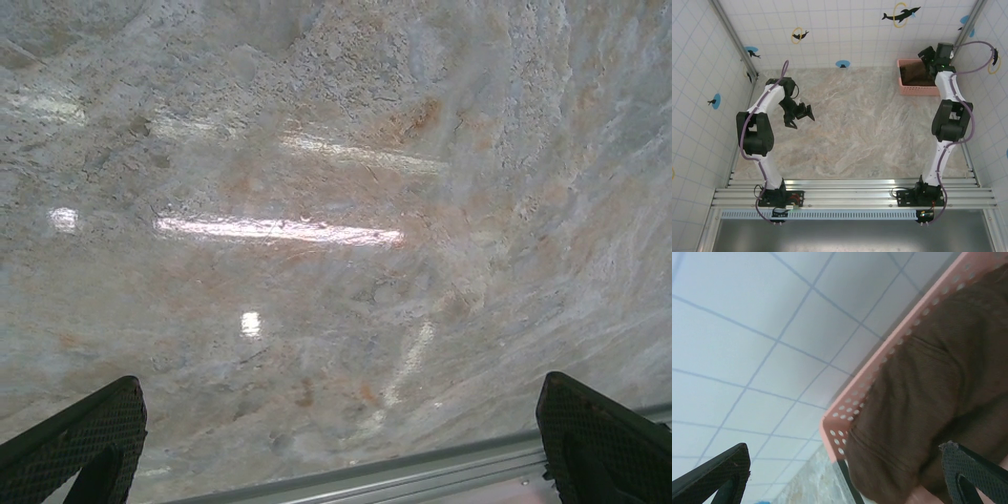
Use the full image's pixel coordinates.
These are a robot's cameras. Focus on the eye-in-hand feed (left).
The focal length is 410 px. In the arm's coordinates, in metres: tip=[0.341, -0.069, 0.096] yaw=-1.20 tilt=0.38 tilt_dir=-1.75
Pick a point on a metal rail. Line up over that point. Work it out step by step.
Metal rail: at (420, 474)
Where the gripper would land: (266, 205)
Offset right in the image: about 0.111 m
Offset up in the image: about -0.323 m
Image right, in the arm's axes = (cos(yaw), sin(yaw)) = (cos(-1.20), sin(-1.20)) = (0.362, -0.932)
Image up, in the arm's axes = (-sin(yaw), cos(yaw)) = (0.932, 0.362)
Move = offset right * image right + offset up * image up = 0.111 * (0.362, -0.932) + (-0.323) * (0.932, 0.362) = (-0.261, -0.220) m
New position = tip + move = (0.341, -0.069) + (-0.261, -0.220) = (0.080, -0.289) m
Length of the move = sqrt((-0.261)^2 + (-0.220)^2) = 0.341 m
Lined up already (within 0.02 m)? 0.341 >= 0.02, so no
